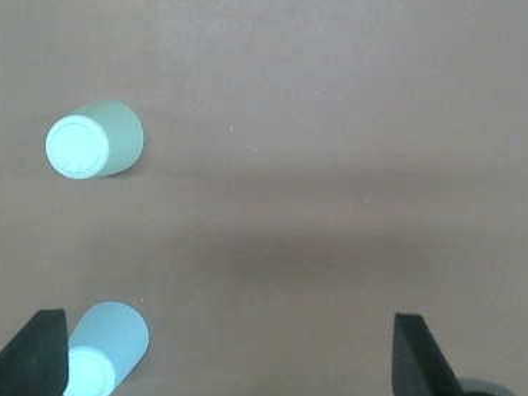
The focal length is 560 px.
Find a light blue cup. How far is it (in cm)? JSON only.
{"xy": [99, 140], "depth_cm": 47.4}
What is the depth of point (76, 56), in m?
0.552
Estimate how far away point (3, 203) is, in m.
0.569
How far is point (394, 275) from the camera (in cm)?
56.5
